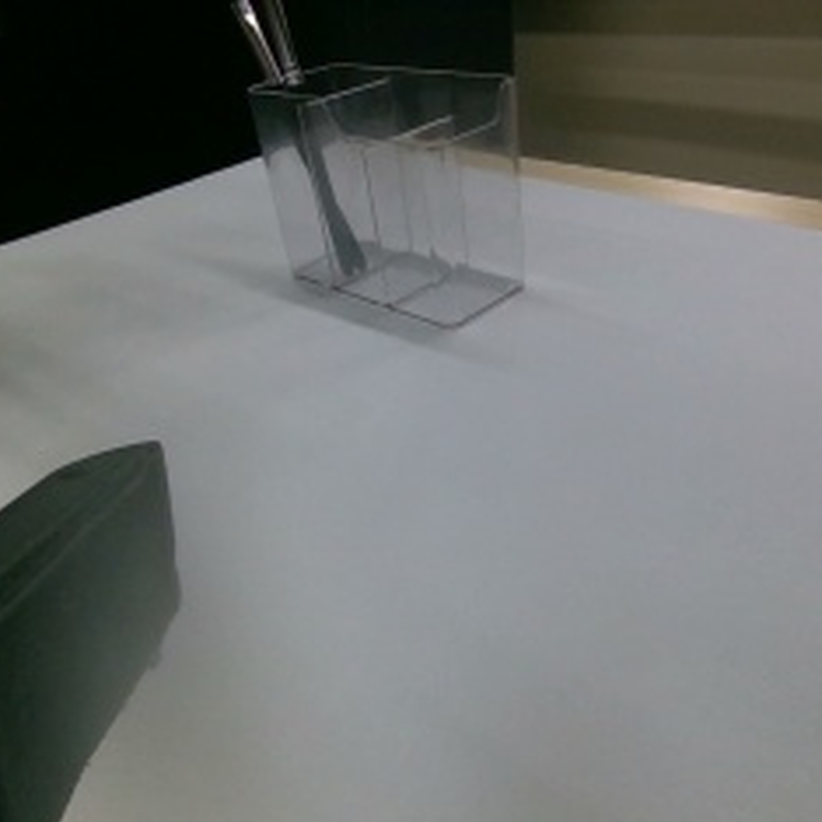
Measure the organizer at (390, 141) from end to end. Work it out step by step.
Actual span ≈ 12.6 cm
Edges: (380, 67), (395, 308)
Apparent span = √((395 - 380)² + (308 - 67)²) = 241 px
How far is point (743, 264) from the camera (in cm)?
38.4
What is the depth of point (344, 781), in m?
0.18
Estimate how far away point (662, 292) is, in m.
0.37
